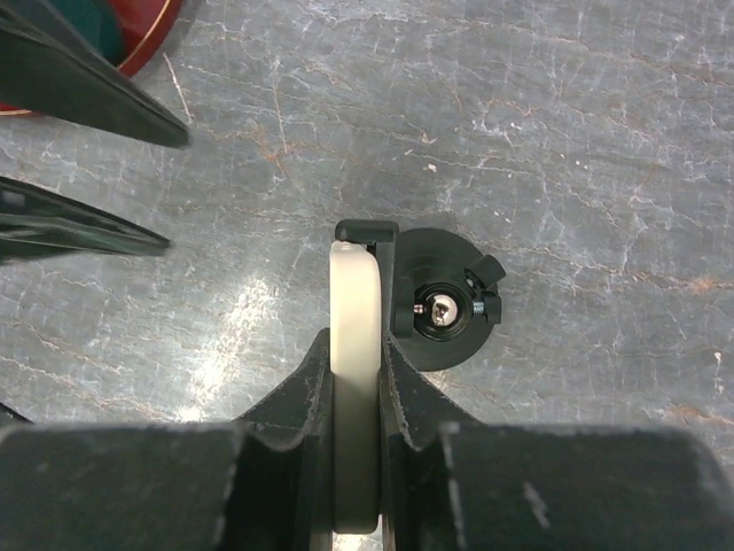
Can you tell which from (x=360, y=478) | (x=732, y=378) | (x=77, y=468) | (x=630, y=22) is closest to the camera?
(x=77, y=468)

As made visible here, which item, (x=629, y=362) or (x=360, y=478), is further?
(x=629, y=362)

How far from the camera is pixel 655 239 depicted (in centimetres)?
35.2

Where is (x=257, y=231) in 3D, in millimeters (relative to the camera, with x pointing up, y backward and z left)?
(38, -374, 90)

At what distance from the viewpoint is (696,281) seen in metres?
0.35

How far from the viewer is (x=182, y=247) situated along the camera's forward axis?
37.8cm

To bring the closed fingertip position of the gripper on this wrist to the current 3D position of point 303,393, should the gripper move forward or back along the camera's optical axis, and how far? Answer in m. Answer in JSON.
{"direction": "back", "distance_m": 0.057}

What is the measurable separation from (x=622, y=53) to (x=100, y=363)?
505mm

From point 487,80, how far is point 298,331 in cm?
25.9

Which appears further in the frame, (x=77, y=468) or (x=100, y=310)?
(x=100, y=310)

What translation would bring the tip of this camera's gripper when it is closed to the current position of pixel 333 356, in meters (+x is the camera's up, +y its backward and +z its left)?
(0.002, 0.046, 0.005)

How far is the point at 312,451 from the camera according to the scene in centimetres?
6.4

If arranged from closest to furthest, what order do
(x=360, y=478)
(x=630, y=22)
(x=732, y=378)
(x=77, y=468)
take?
(x=77, y=468)
(x=360, y=478)
(x=732, y=378)
(x=630, y=22)

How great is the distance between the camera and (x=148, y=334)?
14.79 inches

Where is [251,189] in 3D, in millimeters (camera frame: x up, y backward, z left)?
(73, -377, 95)

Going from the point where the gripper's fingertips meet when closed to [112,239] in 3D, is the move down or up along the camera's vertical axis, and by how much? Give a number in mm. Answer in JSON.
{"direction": "up", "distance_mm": 33}

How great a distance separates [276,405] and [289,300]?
11.31 inches

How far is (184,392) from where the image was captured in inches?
14.59

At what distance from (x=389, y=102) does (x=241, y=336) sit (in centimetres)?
23.0

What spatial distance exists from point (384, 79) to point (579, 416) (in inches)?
12.37

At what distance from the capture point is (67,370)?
0.38 meters

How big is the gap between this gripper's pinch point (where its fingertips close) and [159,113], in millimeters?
106

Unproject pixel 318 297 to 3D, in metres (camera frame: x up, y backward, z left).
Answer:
(-0.017, -0.368, 0.038)

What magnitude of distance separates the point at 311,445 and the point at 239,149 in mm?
356

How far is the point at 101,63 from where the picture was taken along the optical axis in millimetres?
140

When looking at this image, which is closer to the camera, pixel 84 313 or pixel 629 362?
pixel 629 362

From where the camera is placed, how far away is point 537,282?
35.6cm
